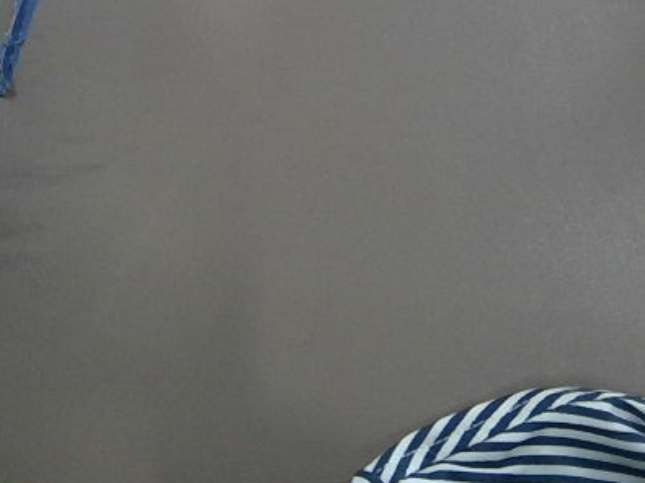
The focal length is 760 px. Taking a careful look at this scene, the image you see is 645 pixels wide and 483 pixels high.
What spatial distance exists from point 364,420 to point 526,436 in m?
0.052

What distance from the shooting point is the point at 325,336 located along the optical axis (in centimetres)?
26.6

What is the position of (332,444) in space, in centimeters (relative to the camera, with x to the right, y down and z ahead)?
(0.3, 6.7, 25.2)

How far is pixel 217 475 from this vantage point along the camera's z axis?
0.246 m

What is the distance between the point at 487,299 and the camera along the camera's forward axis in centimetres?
27.5

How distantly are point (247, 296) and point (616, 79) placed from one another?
6.97 inches

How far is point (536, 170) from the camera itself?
29.7cm

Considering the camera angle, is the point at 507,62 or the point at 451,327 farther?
the point at 507,62

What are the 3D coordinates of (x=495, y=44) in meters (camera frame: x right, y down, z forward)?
(0.072, -0.082, 0.318)

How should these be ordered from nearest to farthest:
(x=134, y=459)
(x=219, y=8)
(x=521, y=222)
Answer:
(x=134, y=459)
(x=521, y=222)
(x=219, y=8)

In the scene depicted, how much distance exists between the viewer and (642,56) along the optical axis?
32.2 cm

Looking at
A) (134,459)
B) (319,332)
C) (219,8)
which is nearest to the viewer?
(134,459)

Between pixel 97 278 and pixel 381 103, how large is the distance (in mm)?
129

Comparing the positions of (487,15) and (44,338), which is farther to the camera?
(487,15)

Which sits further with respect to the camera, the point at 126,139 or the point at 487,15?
the point at 487,15

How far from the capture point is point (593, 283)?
28.1cm

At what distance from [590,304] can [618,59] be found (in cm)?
11.1

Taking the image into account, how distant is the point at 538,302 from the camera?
0.276 m

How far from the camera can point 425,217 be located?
28.5 cm

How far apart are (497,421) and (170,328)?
0.374 ft

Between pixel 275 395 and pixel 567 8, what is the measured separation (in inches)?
8.14

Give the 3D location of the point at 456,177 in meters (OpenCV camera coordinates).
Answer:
(0.051, -0.025, 0.293)

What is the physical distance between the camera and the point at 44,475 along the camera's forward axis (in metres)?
0.241
